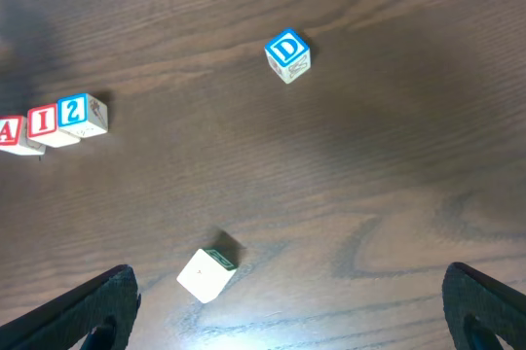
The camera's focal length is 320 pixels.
Am I, at my fingertips, closer than 40 centimetres to the block at (286, 49)?
=> Yep
my fingertips and the blue-faced cube at (84, 118), less than 20 centimetres apart?
=> Nope
